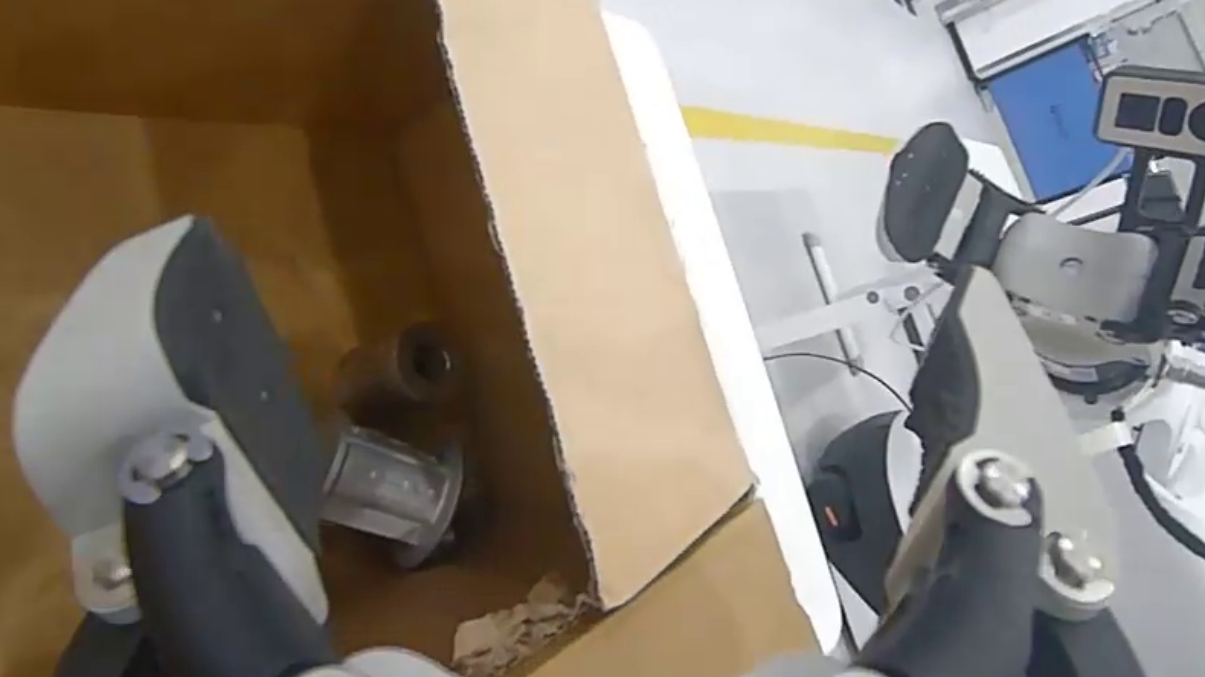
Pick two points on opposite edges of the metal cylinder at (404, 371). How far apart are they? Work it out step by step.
Actual size ≈ 6.1 cm
Endpoints: (336, 399), (455, 352)
Size in the image = sqrt((455 - 336)^2 + (399 - 352)^2) = 128 px
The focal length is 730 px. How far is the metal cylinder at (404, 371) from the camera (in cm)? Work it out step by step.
Distance = focal length * actual size / size in the image = 730 * 6.1 / 128 = 34.8 cm
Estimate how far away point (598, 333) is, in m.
0.24
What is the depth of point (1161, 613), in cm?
35.2
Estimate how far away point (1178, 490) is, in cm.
35.5
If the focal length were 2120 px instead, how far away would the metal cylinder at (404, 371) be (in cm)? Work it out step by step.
Distance = focal length * actual size / size in the image = 2120 * 6.1 / 128 = 101.0 cm
